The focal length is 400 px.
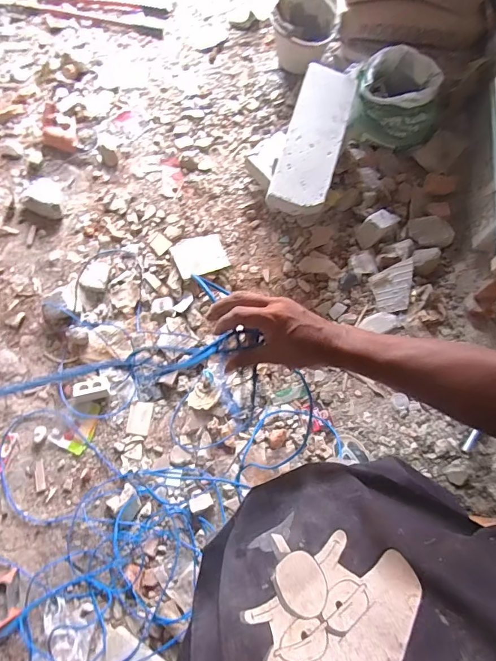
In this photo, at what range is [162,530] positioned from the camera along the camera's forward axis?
1.24 m

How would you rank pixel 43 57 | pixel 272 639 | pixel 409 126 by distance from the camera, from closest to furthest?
pixel 272 639 < pixel 409 126 < pixel 43 57

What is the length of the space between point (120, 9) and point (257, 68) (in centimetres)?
73.6

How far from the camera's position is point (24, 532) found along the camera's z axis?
1236 mm

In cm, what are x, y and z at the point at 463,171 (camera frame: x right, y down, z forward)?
(79.8, -58.9, 149.5)

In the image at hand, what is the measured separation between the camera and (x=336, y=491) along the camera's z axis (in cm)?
41.1

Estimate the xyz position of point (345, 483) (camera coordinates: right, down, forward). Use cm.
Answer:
(10.1, 15.9, 41.9)

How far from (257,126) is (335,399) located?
1148 millimetres

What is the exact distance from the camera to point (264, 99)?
5.546ft

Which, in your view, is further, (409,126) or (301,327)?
(409,126)

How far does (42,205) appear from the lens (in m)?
1.57

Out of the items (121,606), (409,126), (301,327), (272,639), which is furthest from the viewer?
(409,126)

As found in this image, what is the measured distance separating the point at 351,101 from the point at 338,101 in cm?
7.5

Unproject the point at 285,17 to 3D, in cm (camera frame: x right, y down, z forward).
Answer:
(14.4, -120.1, 155.1)

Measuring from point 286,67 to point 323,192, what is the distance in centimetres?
71.0

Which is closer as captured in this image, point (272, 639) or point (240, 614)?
point (272, 639)

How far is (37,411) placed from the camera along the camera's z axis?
4.518ft

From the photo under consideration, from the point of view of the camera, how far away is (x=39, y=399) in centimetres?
139.5

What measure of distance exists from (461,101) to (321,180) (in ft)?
1.94

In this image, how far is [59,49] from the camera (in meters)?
1.75

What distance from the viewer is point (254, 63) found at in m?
1.74

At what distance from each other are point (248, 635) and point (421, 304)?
4.515ft
